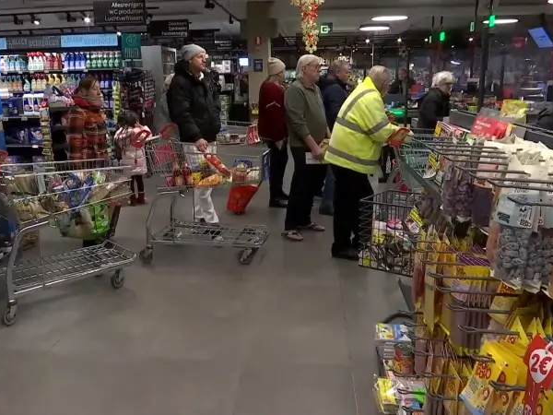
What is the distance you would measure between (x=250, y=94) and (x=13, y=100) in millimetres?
6777

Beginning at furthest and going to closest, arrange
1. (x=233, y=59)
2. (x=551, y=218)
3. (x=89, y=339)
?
(x=233, y=59)
(x=89, y=339)
(x=551, y=218)

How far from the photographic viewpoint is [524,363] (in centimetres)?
128

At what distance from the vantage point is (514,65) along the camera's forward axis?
5.79 meters

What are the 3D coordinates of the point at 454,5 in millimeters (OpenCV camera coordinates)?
(4377, -4958, 14074)

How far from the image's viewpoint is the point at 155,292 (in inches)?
172

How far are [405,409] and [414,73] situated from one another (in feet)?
47.7

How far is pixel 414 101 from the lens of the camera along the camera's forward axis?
13.0 metres

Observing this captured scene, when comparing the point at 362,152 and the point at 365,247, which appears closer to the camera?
the point at 365,247

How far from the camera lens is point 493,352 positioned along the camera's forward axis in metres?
1.43

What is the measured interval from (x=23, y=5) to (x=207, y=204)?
1088 centimetres

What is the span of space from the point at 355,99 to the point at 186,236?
214 cm

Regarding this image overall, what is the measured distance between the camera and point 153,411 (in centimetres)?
281

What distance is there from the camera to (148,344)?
351cm

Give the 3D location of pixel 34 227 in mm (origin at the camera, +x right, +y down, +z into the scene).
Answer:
(-1687, 138, 3819)

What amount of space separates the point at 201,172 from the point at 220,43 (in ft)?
57.4

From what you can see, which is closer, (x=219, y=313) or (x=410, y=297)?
(x=410, y=297)

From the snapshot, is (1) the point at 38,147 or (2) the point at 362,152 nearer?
(2) the point at 362,152

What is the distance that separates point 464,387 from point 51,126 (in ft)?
25.2

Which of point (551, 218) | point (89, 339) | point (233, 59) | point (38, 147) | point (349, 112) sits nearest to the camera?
point (551, 218)

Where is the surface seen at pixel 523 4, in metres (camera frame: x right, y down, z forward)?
(5.50, -4.53, 12.83)

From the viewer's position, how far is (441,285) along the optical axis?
1.98 m

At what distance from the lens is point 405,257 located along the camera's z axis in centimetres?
312
